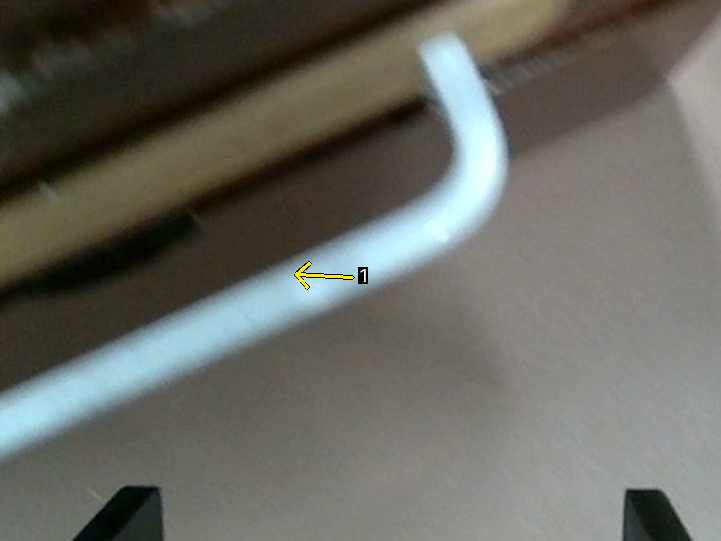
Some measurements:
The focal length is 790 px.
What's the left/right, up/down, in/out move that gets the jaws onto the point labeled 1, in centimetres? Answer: left by 1.3; up by 5.9; back by 3.4
